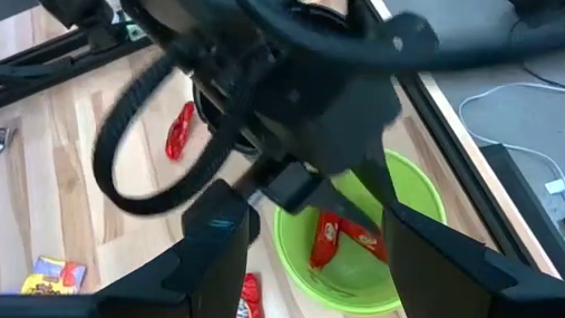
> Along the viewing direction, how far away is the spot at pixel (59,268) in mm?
462 mm
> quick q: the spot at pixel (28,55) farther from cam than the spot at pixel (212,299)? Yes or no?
yes
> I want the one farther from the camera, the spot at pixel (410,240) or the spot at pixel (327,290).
the spot at pixel (327,290)
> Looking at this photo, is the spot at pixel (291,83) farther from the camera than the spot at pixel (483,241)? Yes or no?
no
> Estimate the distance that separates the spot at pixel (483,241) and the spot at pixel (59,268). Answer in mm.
511 mm
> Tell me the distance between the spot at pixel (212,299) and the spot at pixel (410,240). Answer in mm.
48 mm
